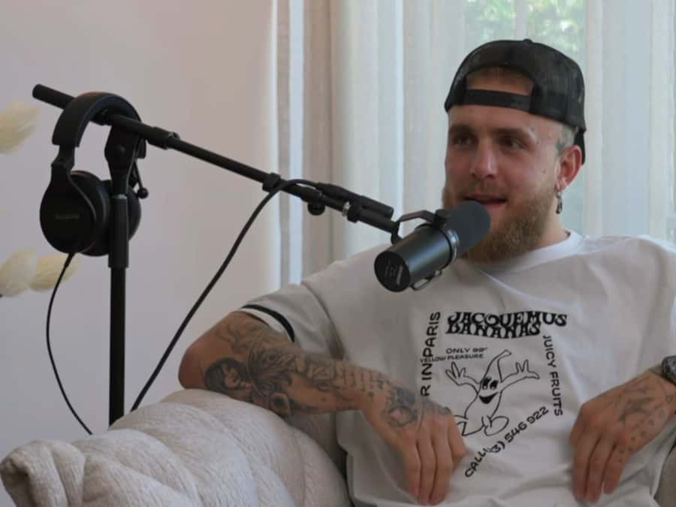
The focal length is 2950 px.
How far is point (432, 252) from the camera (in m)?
3.422
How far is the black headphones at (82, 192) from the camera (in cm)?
351.6
